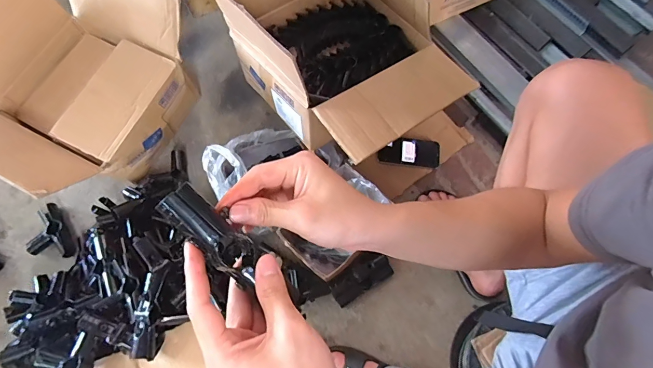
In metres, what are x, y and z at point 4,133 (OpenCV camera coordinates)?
(-0.665, -0.103, 0.759)

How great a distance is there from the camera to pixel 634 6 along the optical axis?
3.034 ft

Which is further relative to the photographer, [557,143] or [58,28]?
[58,28]

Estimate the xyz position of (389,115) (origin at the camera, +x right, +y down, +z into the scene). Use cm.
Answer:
(11.5, -12.6, 67.7)

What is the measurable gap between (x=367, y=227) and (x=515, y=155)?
0.347m

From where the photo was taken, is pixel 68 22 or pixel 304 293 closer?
pixel 304 293

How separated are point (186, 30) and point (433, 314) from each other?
97.0 cm

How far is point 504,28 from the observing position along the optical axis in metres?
0.942

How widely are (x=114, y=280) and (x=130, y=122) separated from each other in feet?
1.109

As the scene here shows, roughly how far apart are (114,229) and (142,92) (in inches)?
11.95

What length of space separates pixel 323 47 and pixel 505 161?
471mm

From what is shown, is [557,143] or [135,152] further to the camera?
[135,152]

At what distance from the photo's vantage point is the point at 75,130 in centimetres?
76.0

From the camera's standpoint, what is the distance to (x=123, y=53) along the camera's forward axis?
0.830 meters

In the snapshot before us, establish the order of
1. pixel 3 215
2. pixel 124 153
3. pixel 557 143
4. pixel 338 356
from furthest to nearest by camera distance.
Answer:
pixel 3 215 → pixel 124 153 → pixel 338 356 → pixel 557 143

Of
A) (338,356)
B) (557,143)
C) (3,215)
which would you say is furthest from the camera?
(3,215)

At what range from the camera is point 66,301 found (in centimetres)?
67.1

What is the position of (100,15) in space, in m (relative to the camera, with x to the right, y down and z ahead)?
(-0.516, -0.386, 0.842)

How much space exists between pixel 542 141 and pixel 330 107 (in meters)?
0.346

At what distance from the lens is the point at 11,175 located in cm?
67.4

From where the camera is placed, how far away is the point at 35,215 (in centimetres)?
86.6

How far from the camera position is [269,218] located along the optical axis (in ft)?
0.997

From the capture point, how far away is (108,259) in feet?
2.238
